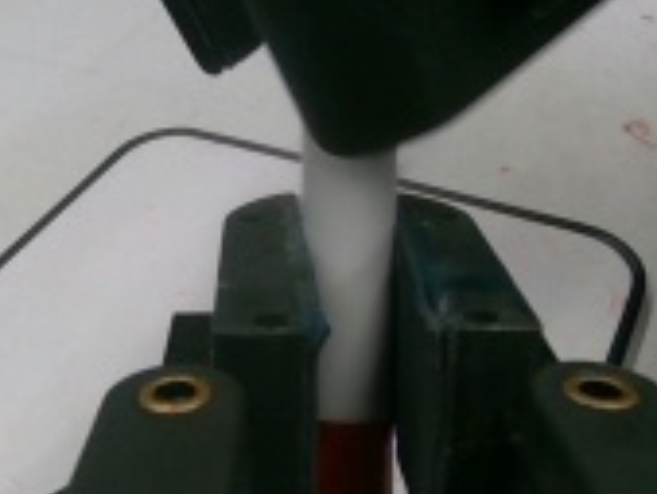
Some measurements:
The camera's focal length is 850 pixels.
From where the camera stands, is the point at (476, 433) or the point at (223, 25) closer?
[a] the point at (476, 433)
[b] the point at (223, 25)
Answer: [a]
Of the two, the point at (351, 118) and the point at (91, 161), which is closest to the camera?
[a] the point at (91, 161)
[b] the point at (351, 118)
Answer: [b]
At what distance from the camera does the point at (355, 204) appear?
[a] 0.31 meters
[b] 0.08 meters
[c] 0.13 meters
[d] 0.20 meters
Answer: [b]
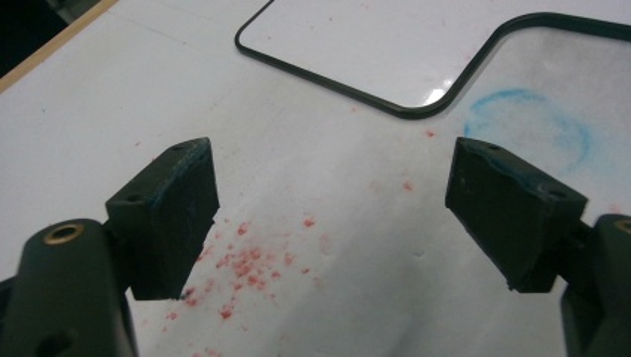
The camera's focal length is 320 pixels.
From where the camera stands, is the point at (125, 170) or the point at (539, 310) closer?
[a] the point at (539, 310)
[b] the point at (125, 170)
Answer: [a]
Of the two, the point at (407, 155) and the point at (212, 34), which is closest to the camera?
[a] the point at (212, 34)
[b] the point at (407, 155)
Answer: [b]
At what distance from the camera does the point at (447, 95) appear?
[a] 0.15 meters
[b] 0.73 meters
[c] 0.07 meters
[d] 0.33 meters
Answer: [a]
